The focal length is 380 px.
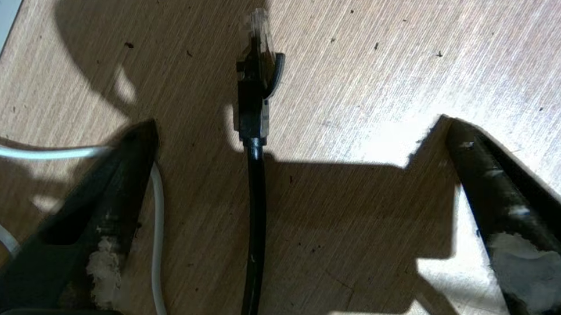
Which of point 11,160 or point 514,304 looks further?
point 11,160

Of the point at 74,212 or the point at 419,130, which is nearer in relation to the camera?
the point at 74,212

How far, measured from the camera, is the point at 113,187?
0.087 m

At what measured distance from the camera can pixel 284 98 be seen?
0.133m

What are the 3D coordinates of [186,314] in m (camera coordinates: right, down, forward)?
(-0.037, 0.061, 0.146)

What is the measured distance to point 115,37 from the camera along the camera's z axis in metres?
0.135

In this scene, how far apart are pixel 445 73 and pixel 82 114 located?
129mm

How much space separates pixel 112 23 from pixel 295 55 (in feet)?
0.222

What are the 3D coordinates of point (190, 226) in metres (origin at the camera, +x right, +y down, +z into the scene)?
(-0.034, 0.026, 0.143)

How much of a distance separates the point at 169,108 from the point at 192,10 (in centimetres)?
3.6

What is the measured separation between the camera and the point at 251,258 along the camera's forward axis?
0.139 metres

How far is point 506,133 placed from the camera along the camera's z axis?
0.127 m

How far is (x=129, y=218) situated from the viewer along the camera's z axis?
0.093m

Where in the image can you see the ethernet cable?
[253,215]

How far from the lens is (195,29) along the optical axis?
0.133m

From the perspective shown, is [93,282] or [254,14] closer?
[93,282]

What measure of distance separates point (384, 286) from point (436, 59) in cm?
8.0

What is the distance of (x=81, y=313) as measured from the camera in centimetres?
5.9
